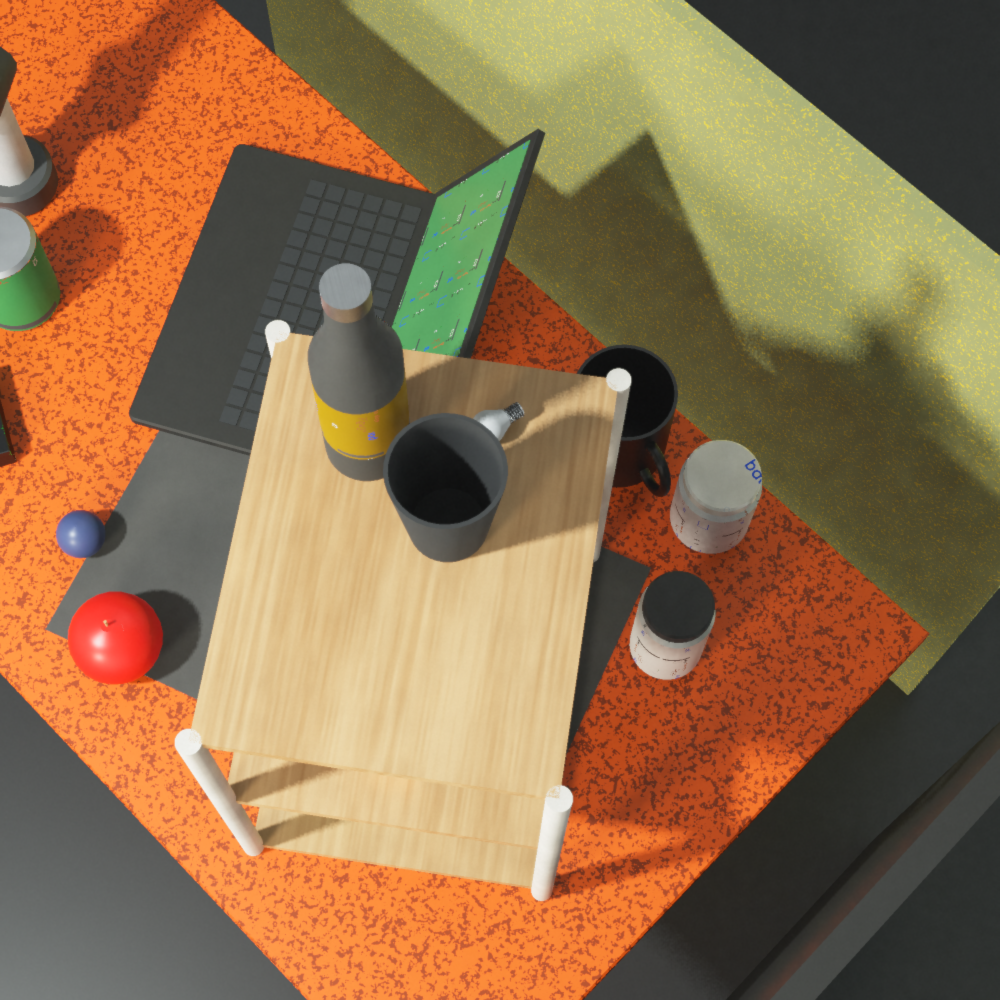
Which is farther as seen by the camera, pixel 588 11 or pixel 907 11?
pixel 907 11

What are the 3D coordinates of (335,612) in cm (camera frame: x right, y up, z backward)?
(-11.0, -7.5, -123.5)

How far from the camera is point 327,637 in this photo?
1229 millimetres

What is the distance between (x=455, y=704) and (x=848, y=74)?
165.7 centimetres

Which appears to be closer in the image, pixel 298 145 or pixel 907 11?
pixel 298 145

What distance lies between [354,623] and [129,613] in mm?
382

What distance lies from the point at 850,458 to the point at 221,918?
2.996 feet

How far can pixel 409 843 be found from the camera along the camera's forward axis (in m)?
1.540

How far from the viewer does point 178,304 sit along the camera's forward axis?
67.57 inches

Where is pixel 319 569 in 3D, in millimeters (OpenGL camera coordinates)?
(-122, -47, -1246)

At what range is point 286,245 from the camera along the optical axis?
1.740m

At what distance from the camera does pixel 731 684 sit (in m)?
1.604

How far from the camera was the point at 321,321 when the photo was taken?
1710mm

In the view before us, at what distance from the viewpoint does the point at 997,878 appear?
86.61 inches

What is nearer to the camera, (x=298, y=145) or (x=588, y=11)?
(x=588, y=11)

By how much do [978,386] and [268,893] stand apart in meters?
0.757

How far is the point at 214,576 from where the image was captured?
163.4cm
